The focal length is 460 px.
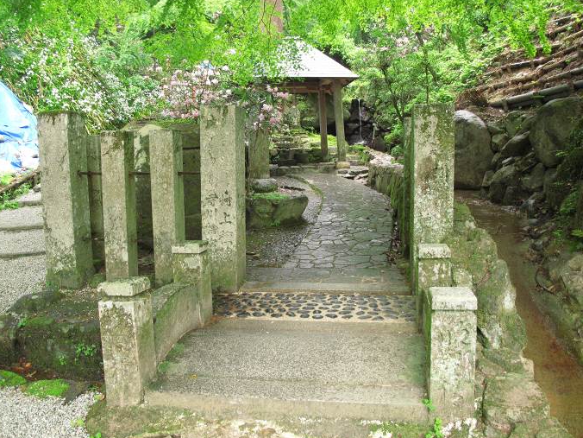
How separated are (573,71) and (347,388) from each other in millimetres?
13724

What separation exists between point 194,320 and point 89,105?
36.5 feet

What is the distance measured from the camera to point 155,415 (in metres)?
3.49

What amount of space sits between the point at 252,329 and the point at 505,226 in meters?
8.45

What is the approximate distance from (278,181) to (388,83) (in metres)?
5.46

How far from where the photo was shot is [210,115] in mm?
5406

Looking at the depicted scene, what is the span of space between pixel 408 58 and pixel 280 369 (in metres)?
13.3

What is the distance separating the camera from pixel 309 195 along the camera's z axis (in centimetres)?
1316

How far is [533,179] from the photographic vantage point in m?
12.1

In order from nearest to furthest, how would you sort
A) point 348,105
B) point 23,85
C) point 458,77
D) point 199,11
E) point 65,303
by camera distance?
1. point 65,303
2. point 199,11
3. point 23,85
4. point 458,77
5. point 348,105

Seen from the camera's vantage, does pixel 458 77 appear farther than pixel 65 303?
Yes

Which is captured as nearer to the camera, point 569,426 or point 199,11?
point 569,426

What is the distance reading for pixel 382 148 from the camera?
992 inches

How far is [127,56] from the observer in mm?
16109

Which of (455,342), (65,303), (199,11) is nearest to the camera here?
(455,342)

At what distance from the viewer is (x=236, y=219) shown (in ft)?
18.3

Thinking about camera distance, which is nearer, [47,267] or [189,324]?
[189,324]

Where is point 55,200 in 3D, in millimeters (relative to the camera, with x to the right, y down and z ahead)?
(-2727, -209, 5360)

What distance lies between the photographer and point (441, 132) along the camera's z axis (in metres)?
4.86

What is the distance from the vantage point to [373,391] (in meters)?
3.45

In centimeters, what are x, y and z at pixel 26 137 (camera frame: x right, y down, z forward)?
(-719, -220, 1256)

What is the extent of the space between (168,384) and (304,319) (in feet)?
5.14

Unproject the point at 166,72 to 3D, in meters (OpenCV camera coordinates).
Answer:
(-3.41, -3.99, 12.59)
